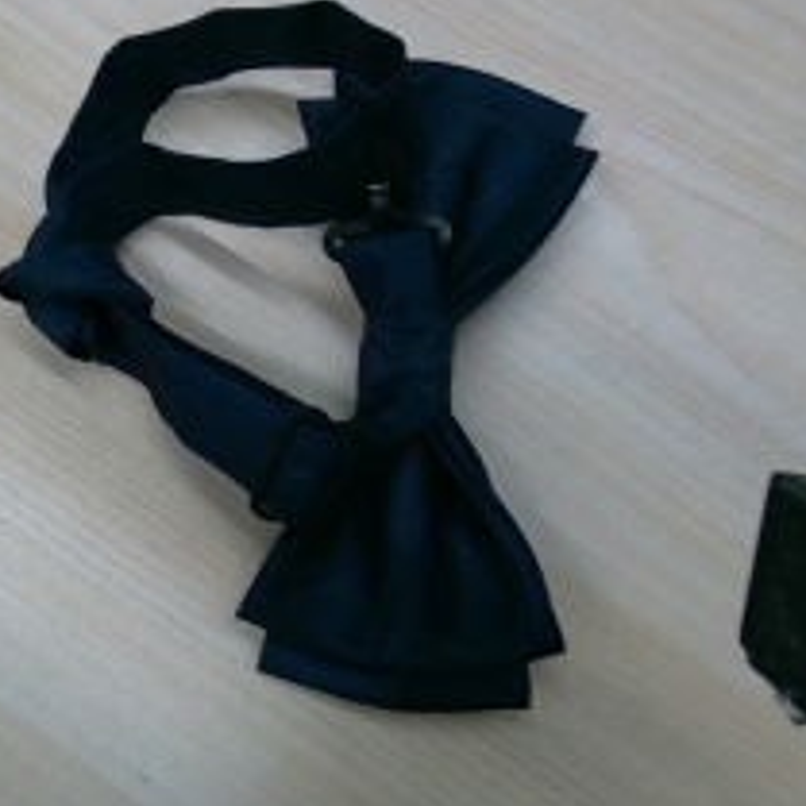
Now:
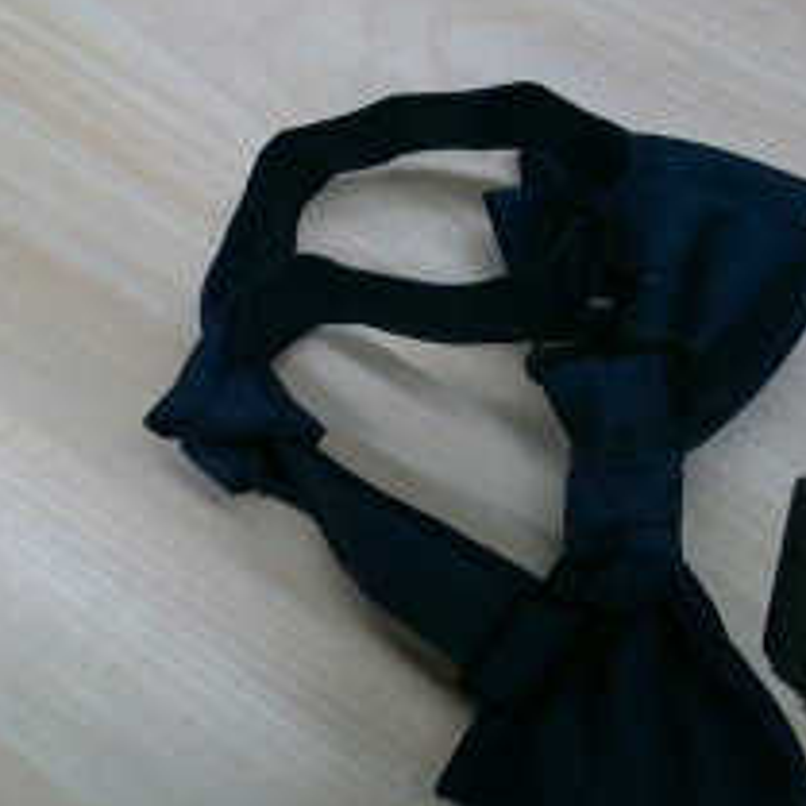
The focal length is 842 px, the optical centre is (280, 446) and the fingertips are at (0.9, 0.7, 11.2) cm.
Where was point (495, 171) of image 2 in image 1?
[316, 91]
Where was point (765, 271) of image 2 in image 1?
[529, 176]
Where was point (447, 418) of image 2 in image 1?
[267, 302]
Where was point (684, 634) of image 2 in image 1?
[444, 466]
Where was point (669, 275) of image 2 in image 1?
[446, 173]
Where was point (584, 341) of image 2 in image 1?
[370, 222]
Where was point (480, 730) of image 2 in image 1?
[275, 554]
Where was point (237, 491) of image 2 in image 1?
[76, 356]
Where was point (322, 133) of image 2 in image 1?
[158, 41]
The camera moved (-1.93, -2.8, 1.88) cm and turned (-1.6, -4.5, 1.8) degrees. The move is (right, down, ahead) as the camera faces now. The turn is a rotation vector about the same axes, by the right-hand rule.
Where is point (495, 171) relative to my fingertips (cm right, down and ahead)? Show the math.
Match in image 1: (316, 91)
Lens distortion: small
Corrected for the turn = (316, 91) rotated by (1.6, 4.5, -1.8) degrees = (372, 59)
Shift in x = 372 − 495 = -123 px
Pixels from centre = 372 − 280 = 92 px
Depth = (focal length × move right − pixels from centre × move ahead) ÷ shift = (842 × (-1.93) − 92 × 1.88) ÷ (-123) = (-1625.06 − 172.96) ÷ (-123) = -1798.02 ÷ (-123) = 14.6 cm
Right of the camera = (x − centre x) × depth ÷ focal length = (495 − 280) × 14.6 ÷ 842 = 3.7 cm
Down from the camera = (y − centre y) × depth ÷ focal length = (171 − 446) × 14.6 ÷ 842 = -4.8 cm
Offset = (right, down, depth) − fingertips = (3.7, -4.8, 14.6) − (0.9, 0.7, 11.2) = (2.8, -5.5, 3.4) cm
Between the fingers? no
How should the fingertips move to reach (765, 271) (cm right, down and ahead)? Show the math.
Match in image 1: (529, 176)
Lens distortion: small
Corrected for the turn = (529, 176) rotated by (1.6, 4.5, -1.8) degrees = (596, 133)
Shift in x = 596 − 765 = -169 px
Pixels from centre = 596 − 280 = 316 px
Depth = (focal length × move right − pixels from centre × move ahead) ÷ shift = (842 × (-1.93) − 316 × 1.88) ÷ (-169) = (-1625.06 − 594.08) ÷ (-169) = -2219.14 ÷ (-169) = 13.1 cm
Right of the camera = (x − centre x) × depth ÷ focal length = (765 − 280) × 13.1 ÷ 842 = 7.5 cm
Down from the camera = (y − centre y) × depth ÷ focal length = (271 − 446) × 13.1 ÷ 842 = -2.7 cm
Offset = (right, down, depth) − fingertips = (7.5, -2.7, 13.1) − (0.9, 0.7, 11.2) = (6.6, -3.4, 1.9) cm
Between the fingers? no
